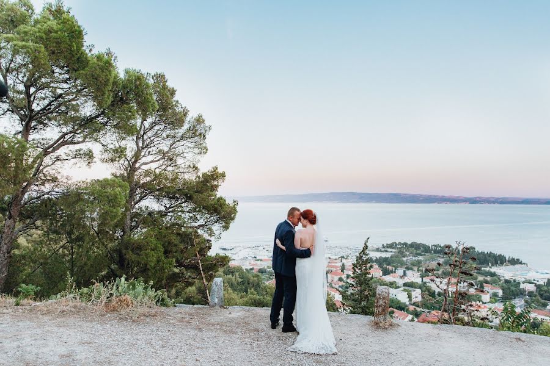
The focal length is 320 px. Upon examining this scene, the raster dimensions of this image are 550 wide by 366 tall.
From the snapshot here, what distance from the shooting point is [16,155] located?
8.20 meters

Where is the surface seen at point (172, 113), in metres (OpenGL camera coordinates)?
(-4.27, 2.87, -13.45)

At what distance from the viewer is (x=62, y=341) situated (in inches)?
165

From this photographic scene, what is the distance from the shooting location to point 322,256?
4781 mm

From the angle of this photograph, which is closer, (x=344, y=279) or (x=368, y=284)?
(x=368, y=284)

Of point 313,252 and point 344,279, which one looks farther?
point 344,279

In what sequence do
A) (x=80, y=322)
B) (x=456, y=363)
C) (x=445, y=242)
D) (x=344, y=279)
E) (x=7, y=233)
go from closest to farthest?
(x=456, y=363) < (x=80, y=322) < (x=7, y=233) < (x=344, y=279) < (x=445, y=242)

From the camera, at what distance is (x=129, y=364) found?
3.61 m

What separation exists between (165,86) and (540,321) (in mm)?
13970

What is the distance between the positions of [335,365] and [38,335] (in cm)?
395

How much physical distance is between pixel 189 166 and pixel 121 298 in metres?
8.39

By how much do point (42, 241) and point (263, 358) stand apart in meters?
10.7

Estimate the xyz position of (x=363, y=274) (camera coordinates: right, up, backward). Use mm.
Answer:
(3673, -3774, -13406)

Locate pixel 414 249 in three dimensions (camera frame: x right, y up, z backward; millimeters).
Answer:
(14189, -6829, -33125)

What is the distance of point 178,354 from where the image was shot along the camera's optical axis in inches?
159

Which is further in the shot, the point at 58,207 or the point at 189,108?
the point at 189,108

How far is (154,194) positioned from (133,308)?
779 centimetres

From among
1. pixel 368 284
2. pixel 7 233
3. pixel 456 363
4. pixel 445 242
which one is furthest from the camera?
pixel 445 242

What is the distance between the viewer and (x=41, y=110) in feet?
32.9

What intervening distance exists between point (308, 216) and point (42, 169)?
9567 millimetres

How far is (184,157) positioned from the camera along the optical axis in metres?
14.0

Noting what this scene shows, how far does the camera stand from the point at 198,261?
10.6 meters

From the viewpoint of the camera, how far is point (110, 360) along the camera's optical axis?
3.68 metres
